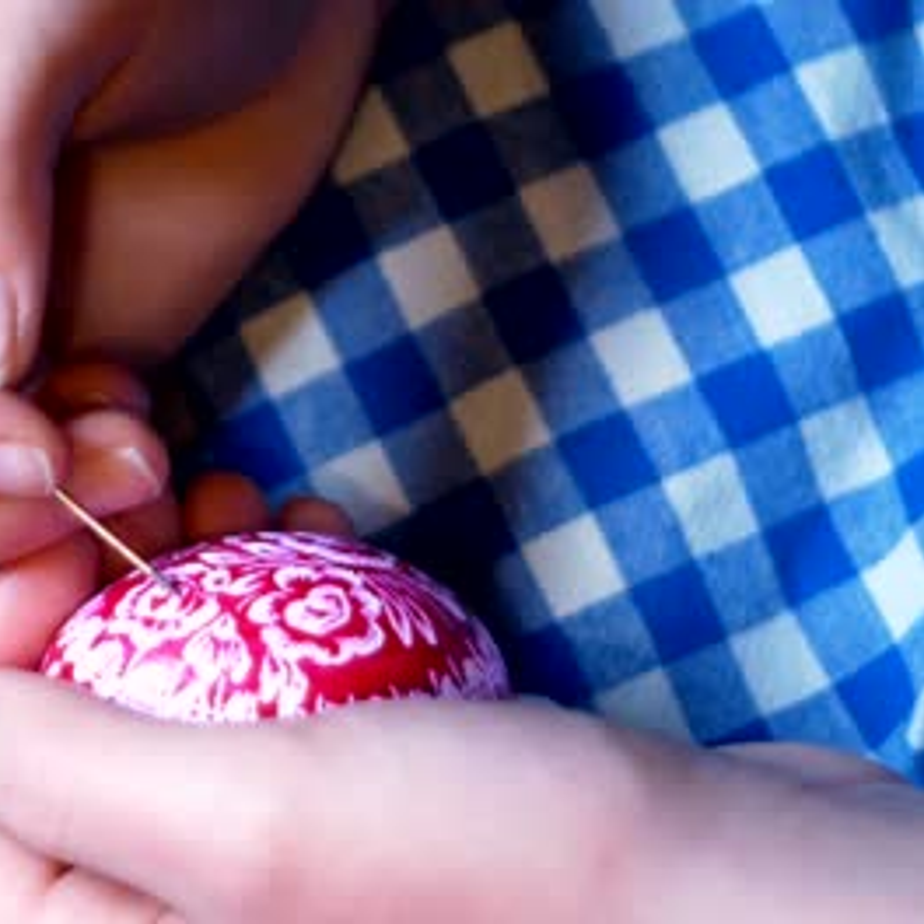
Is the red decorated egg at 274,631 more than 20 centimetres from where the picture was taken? Yes
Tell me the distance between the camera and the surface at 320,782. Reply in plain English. Estimated at 33.9 centimetres.
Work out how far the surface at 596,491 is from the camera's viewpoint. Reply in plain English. It's about 44.0 centimetres away.
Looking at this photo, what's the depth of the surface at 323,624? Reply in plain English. Close to 36.0 centimetres.
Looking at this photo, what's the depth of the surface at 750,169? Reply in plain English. Estimated at 44.6 centimetres.
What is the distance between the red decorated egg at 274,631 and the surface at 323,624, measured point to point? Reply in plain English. About 0.6 centimetres.
